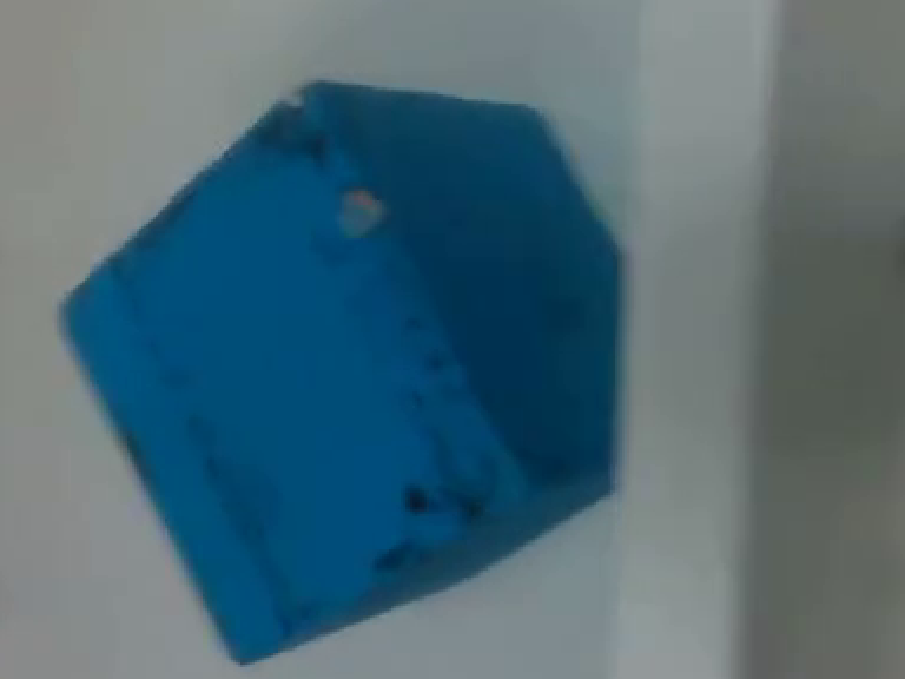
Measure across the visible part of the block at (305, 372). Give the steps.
True size ≈ 7.0 cm
Opposite edges: (132, 462), (602, 220)
Size in the image = √((602 − 132)² + (462 − 220)²) = 529 px
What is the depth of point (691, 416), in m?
0.129
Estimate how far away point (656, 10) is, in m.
0.127
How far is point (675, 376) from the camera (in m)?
0.130
